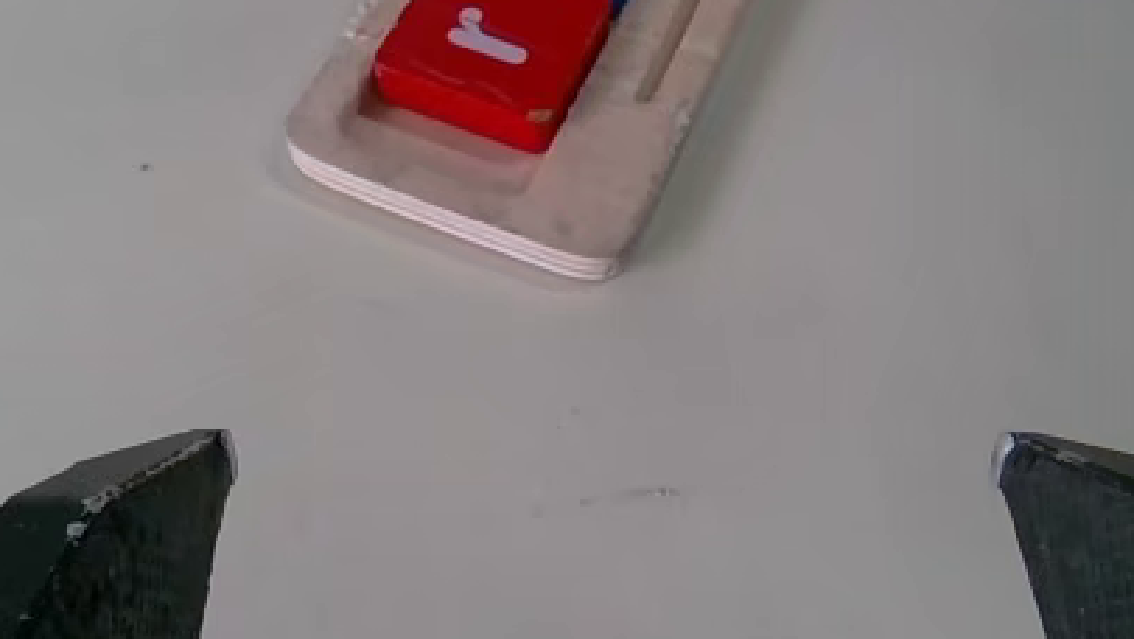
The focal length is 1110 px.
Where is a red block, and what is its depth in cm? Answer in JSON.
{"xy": [491, 54], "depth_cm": 18.0}
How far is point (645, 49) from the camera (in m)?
0.189
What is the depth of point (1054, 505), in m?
0.093
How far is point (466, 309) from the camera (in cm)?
17.6
